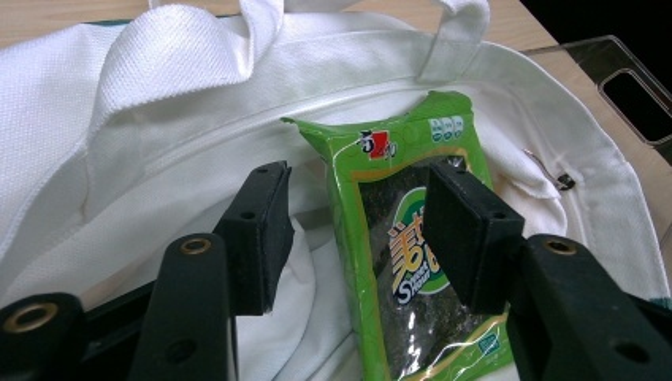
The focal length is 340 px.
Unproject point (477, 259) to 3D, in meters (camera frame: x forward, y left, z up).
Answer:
(0.083, -0.035, -0.017)

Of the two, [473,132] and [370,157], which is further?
[473,132]

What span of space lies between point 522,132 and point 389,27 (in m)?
0.102

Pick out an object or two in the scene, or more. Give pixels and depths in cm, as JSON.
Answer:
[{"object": "green packet", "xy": [412, 262], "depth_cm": 15.7}]

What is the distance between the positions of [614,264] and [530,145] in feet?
0.249

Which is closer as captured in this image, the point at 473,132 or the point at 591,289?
the point at 591,289

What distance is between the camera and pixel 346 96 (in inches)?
6.73

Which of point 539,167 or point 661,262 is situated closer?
point 661,262

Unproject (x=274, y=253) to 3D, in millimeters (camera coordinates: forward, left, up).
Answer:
(90, 15, -17)

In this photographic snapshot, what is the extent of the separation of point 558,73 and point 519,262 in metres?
0.490

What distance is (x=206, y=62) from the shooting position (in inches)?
3.93

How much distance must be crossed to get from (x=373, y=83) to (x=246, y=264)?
127mm

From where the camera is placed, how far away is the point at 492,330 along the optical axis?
0.544 feet

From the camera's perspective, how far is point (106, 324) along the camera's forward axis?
6.4 cm

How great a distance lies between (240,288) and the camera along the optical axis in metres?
0.082

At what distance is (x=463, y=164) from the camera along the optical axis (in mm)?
182

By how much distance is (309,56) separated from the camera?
5.98 inches

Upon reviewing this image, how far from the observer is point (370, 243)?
0.477 feet
